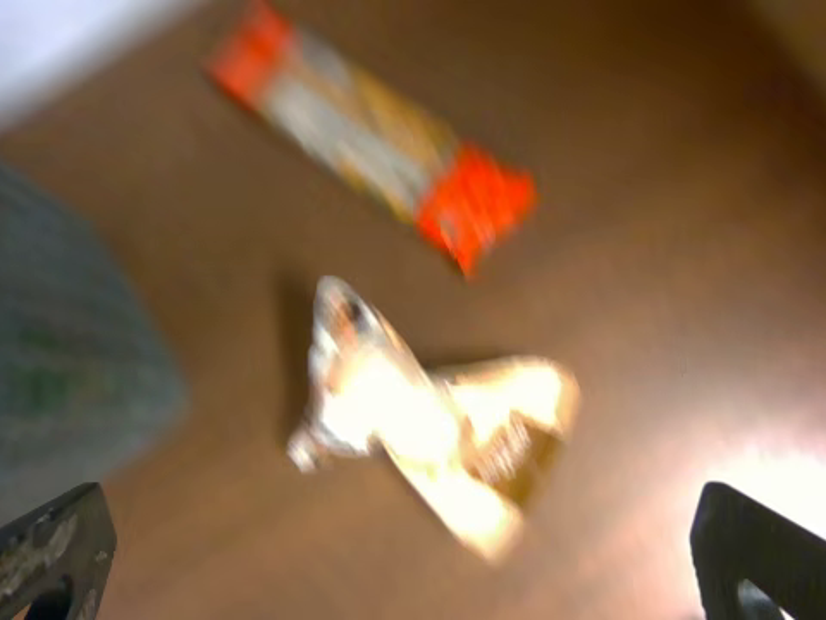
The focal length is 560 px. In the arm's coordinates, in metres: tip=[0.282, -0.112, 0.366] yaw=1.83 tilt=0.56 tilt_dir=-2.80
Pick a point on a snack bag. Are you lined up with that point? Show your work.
Snack bag: at (431, 414)
Where the gripper would land: (433, 413)
Gap right in the picture ~ -0.002 m
Gap up in the picture ~ 0.000 m
Picture right, in the arm's axes = (cos(yaw), sin(yaw)) = (cos(1.83), sin(1.83)) = (-0.256, 0.967)
Picture up, in the arm's axes = (-sin(yaw), cos(yaw)) = (-0.967, -0.256)
Move = gap right * picture right + gap up * picture up = -0.002 * (-0.256, 0.967) + 0.000 * (-0.967, -0.256) = (0.001, -0.002) m
New position = tip + move = (0.282, -0.112) + (0.001, -0.002) = (0.283, -0.114) m
Distance to move = sqrt(0.001**2 + (-0.002)**2) = 0.002 m
Lined up (within 0.02 m)? 0.002 < 0.02, so yes
